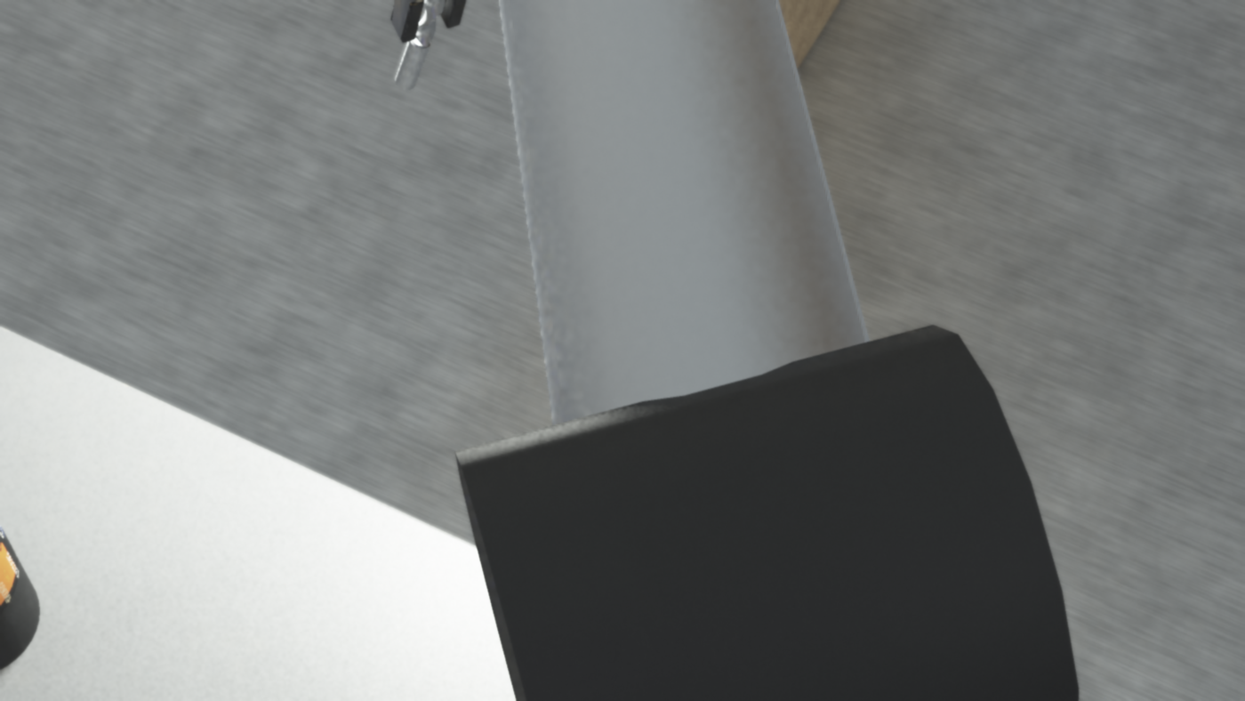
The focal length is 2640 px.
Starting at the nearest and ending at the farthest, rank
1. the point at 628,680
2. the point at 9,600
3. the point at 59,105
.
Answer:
the point at 628,680 → the point at 9,600 → the point at 59,105

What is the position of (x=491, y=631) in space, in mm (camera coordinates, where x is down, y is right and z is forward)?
(127, -60, 1200)

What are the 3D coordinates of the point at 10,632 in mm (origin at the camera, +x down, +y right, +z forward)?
(127, -275, 1190)

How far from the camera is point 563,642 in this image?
43.1 cm

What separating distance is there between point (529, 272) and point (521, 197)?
3.34 inches

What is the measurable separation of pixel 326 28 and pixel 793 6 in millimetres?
469

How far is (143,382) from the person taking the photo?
7.762 ft

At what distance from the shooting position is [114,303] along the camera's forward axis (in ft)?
7.92

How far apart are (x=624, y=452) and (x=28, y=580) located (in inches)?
31.70

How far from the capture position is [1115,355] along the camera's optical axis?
232.3cm

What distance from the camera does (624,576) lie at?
0.43m

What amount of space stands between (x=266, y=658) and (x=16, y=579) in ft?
0.38

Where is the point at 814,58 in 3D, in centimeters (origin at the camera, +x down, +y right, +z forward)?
(-27.8, 18.2, 251.6)

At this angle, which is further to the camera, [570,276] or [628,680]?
[570,276]

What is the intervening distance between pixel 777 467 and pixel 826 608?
2.6 centimetres

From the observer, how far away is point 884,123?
247.1 cm

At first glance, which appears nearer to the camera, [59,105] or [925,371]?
[925,371]

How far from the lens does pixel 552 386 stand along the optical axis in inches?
20.33

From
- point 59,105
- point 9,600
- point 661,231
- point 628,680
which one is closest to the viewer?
point 628,680

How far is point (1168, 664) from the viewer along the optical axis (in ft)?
7.10

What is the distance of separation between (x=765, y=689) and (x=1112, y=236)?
200.7 centimetres

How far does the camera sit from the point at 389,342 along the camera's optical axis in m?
2.37
